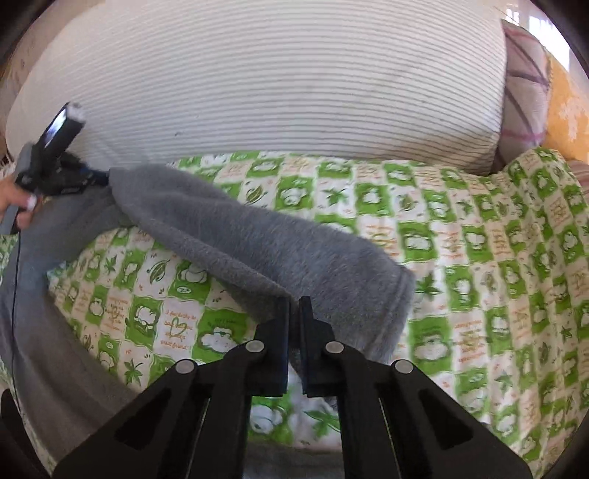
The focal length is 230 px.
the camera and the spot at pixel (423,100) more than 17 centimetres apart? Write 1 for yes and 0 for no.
1

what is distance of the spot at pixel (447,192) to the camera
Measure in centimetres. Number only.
21.6

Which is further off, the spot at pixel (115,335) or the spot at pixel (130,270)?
spot at pixel (130,270)

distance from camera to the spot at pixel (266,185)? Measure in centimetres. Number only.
23.6

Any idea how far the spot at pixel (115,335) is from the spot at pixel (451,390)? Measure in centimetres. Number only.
28.5

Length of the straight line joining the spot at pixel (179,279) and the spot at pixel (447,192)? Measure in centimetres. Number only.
29.6

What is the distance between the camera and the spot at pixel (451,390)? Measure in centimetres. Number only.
10.8

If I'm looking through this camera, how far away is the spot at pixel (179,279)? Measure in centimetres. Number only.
17.9

